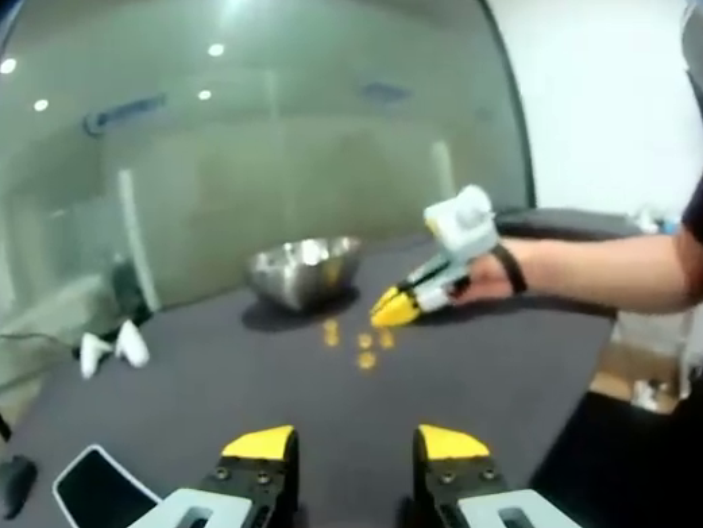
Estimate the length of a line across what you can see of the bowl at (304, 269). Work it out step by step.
True size ≈ 16.5 cm
Edge pixels: (247, 281), (357, 270)
Size in the image = √((357 − 247)² + (281 − 270)²) = 111 px
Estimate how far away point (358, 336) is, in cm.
34.4
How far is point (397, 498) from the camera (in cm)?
13.9
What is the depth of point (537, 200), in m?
1.41
